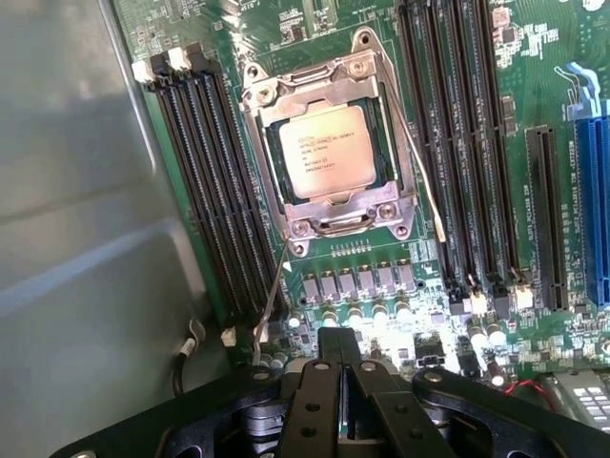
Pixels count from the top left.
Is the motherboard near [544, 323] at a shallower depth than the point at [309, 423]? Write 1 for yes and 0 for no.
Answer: 0
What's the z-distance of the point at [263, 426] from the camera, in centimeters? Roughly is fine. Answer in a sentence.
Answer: Relative to the camera, the point at [263, 426] sits at a depth of 10cm.
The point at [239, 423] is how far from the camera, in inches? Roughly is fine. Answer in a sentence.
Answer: Measured from the camera, the point at [239, 423] is 4in away.
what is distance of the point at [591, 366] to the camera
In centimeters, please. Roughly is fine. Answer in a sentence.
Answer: From the lens, the point at [591, 366] is about 20cm away.
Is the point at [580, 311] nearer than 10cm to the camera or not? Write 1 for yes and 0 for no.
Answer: 0
